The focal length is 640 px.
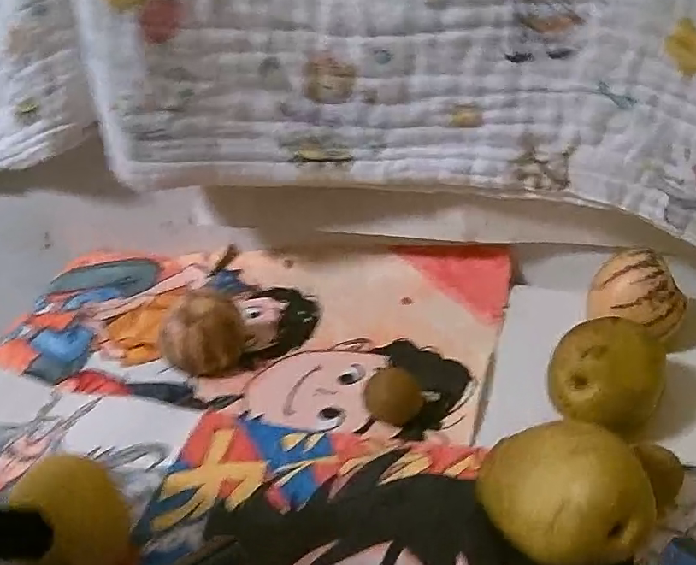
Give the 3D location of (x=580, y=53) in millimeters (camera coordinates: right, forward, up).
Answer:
(111, 294, 120)

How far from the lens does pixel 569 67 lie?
0.30m

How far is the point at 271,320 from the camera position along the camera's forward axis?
406 mm

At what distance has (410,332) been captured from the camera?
14.51 inches

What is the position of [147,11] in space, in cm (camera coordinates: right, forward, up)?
(-11.7, 32.8, 15.5)

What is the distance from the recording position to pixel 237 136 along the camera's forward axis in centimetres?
36.2

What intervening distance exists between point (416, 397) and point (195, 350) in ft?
0.42

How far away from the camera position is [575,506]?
18.6 cm

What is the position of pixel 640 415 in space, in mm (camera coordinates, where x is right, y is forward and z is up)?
(124, 247, -55)

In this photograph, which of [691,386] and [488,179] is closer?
[691,386]

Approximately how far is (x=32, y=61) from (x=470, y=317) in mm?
357

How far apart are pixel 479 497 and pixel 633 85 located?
213 millimetres

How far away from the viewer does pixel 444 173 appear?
351 millimetres

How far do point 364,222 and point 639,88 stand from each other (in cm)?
18.3

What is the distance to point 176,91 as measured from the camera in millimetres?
347

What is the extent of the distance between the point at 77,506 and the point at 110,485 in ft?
0.07

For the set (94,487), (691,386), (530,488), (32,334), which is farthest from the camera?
(32,334)

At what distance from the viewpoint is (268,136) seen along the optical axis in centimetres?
36.3

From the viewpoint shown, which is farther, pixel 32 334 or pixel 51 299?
pixel 51 299

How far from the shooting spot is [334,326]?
0.39 metres

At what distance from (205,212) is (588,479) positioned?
317mm

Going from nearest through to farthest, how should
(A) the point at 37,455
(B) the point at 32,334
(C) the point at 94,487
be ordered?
(C) the point at 94,487 → (A) the point at 37,455 → (B) the point at 32,334
